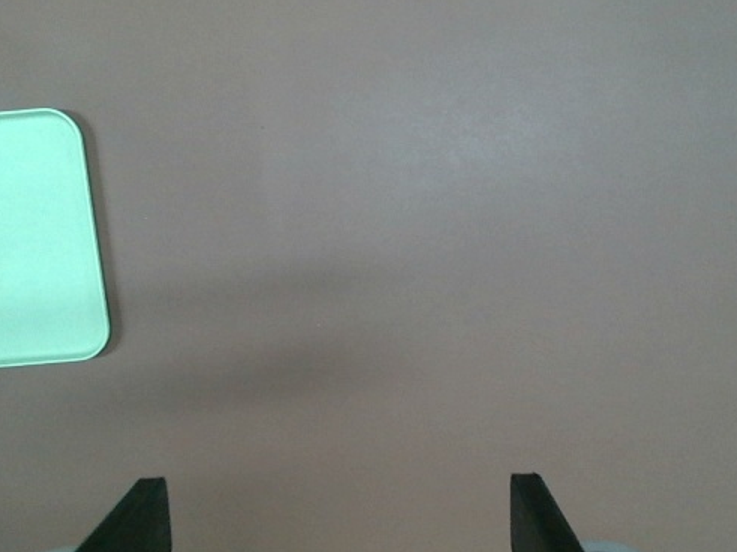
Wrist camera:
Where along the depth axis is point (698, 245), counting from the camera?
Roughly 61.0 cm from the viewpoint.
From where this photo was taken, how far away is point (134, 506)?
About 13.2 cm.
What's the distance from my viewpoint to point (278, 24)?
Maybe 58.4 cm.
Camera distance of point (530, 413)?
64.0 cm.
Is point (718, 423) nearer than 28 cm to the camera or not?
No.
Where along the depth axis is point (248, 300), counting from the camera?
Somewhere near 62.6 cm.
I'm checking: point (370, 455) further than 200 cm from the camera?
No.
